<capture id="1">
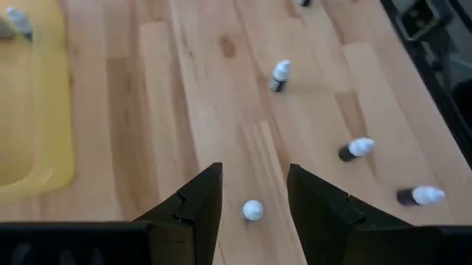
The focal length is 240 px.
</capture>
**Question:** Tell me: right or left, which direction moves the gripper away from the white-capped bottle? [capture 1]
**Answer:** left

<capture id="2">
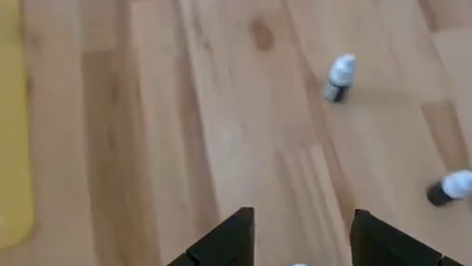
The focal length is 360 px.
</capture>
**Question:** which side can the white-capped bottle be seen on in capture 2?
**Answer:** right

